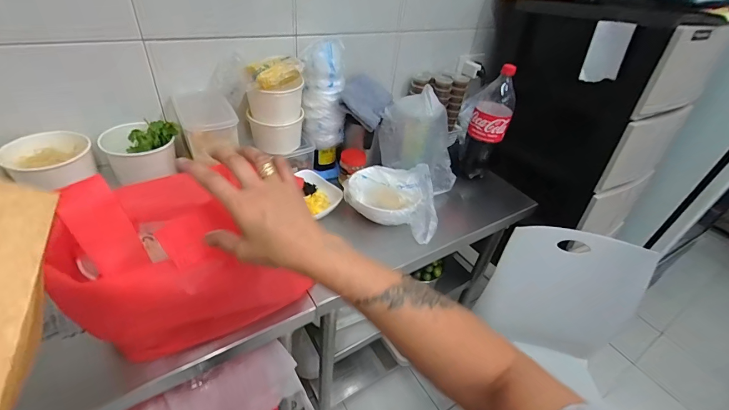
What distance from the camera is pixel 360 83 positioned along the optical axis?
2.817 feet

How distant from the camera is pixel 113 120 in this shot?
0.69 meters

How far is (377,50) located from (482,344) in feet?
2.76

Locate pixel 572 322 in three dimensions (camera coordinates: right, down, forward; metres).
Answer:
(1.035, 0.585, 1.681)

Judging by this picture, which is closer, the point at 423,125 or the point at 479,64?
the point at 423,125

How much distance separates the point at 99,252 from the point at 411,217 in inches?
21.23

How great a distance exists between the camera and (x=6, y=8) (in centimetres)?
54.1

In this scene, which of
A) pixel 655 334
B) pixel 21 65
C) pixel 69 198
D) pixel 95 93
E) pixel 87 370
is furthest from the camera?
pixel 655 334

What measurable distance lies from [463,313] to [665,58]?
2.620ft

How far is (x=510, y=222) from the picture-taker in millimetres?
956

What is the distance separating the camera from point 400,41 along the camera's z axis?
0.94 metres

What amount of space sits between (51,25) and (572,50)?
1.08 metres

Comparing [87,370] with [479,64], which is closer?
[87,370]

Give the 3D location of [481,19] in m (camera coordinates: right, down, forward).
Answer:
(0.357, -0.567, 1.031)

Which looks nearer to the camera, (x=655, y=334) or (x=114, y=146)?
(x=114, y=146)

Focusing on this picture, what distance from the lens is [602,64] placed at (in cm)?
80.3

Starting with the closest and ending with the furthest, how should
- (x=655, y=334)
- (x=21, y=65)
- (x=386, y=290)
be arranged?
(x=386, y=290), (x=21, y=65), (x=655, y=334)

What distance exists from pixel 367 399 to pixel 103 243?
1.12 m

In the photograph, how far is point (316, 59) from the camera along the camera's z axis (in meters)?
0.75

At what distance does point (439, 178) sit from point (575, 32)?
45.7 cm

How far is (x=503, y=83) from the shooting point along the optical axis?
0.84 metres

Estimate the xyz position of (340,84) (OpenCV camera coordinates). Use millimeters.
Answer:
(-55, -281, 787)

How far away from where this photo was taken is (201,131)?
0.70 metres
